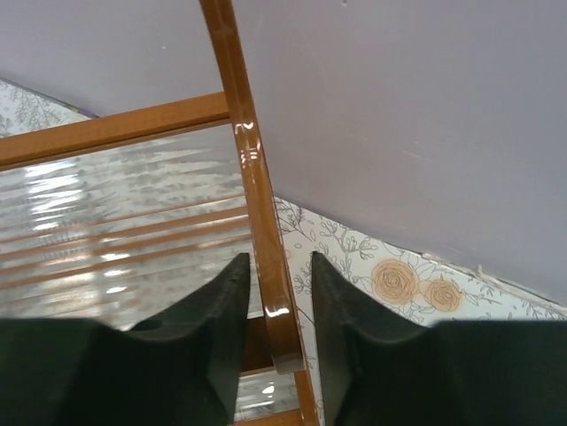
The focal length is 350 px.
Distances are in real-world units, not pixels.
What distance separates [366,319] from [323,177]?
9.14 inches

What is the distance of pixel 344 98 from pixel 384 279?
15.4 cm

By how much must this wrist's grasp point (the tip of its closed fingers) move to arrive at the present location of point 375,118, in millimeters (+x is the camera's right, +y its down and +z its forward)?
(65, -88, 94)

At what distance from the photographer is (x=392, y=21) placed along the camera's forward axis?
20.1 cm

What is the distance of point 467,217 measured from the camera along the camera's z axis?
0.874ft

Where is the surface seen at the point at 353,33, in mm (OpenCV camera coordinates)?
(43, -113, 213)

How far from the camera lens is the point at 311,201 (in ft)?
1.081

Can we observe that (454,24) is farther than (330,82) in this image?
No

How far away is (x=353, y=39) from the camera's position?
215 mm

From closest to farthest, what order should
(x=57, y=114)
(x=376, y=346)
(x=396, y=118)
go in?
(x=376, y=346), (x=396, y=118), (x=57, y=114)

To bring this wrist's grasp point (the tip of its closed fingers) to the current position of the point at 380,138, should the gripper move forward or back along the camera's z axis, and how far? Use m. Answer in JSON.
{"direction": "forward", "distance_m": 0.103}

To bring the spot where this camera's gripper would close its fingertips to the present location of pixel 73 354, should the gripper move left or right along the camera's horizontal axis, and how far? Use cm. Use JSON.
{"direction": "left", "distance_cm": 1.8}

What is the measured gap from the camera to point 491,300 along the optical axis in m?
0.284

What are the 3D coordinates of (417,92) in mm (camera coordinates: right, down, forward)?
(85, -79, 220)

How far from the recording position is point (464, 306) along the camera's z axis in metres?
0.284

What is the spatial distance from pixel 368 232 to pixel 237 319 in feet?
0.796

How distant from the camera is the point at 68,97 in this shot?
41.8 centimetres

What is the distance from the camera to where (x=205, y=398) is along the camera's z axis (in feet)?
0.207

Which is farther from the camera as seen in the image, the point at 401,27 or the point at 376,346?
the point at 401,27

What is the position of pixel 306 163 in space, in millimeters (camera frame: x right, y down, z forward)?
(19, -46, 303)

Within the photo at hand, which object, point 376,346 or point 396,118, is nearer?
point 376,346

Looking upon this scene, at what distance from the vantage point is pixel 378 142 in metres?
0.256

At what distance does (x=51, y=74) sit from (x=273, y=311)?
441 millimetres

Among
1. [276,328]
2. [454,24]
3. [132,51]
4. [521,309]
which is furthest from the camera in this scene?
[132,51]

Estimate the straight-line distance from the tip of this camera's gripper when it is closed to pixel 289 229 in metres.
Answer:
0.176

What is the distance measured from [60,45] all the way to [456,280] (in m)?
0.461

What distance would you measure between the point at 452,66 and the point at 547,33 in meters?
0.045
